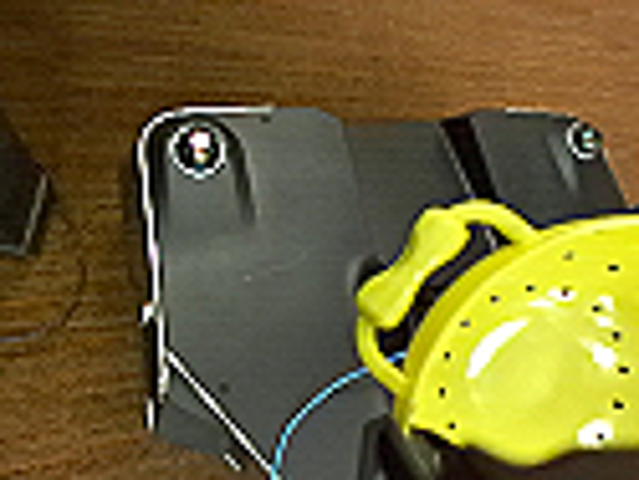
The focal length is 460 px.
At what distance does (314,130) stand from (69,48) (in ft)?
1.417

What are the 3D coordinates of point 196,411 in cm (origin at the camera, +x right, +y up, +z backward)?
(-10.5, -14.6, -39.5)

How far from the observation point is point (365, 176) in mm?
584

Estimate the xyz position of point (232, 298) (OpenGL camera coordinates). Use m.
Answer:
(-0.082, -0.056, -0.439)

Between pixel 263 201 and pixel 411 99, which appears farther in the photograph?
pixel 411 99

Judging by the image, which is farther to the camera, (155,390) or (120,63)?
(120,63)

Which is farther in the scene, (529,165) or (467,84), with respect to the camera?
(467,84)

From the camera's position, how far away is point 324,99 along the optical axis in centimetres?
73.8

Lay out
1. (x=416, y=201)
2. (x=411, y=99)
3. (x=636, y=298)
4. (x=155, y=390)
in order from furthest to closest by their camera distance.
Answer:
(x=411, y=99) → (x=416, y=201) → (x=155, y=390) → (x=636, y=298)

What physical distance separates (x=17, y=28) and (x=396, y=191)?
61.1cm

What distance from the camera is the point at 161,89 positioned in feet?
2.218

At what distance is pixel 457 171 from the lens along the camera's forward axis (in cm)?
63.3

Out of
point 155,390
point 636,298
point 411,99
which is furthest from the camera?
point 411,99

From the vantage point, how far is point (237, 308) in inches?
17.18

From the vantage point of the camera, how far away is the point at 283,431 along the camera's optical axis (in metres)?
0.403

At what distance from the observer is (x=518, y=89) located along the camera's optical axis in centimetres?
91.9

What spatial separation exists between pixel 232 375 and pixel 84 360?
23.1cm

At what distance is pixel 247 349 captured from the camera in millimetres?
423

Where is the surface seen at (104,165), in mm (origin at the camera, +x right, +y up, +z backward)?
(-275, 95, -594)

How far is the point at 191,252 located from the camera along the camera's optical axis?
1.461 ft

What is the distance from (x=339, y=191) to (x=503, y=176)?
0.769 ft

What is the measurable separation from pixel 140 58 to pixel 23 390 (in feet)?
1.596

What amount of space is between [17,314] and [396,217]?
1.556ft
